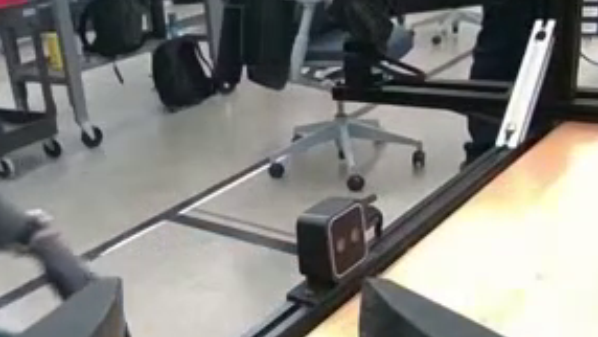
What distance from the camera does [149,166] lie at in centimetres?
335.1

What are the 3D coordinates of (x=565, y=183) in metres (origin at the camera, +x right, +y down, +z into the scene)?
(0.227, 0.014, 0.636)

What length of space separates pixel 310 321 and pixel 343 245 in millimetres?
58

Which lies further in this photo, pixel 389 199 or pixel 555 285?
pixel 389 199

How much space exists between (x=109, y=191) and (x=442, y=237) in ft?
8.886

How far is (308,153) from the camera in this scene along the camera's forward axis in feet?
11.145

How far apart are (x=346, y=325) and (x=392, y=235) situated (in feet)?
0.412

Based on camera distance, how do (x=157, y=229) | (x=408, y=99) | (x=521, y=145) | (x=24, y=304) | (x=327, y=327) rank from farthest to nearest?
(x=157, y=229) → (x=24, y=304) → (x=408, y=99) → (x=521, y=145) → (x=327, y=327)

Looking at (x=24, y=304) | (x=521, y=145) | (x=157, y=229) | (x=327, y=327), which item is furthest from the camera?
(x=157, y=229)

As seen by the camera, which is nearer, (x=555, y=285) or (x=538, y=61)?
(x=555, y=285)

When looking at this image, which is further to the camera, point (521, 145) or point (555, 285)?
point (521, 145)

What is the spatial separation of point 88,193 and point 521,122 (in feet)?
8.595

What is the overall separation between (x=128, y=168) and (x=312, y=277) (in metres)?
2.992

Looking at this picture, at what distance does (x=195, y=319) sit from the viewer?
6.632 feet

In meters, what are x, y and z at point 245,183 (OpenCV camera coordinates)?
(-0.252, 0.068, 3.081)

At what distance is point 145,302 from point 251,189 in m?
0.990

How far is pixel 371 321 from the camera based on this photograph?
0.342ft

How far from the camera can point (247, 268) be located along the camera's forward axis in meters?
2.310

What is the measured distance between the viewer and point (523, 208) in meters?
0.595

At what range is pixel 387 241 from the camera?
534 millimetres

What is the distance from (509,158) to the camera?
711 millimetres

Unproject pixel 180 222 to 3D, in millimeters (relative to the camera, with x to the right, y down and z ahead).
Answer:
(-486, 221, 2720)

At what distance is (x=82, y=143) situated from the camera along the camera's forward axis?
3.755 meters
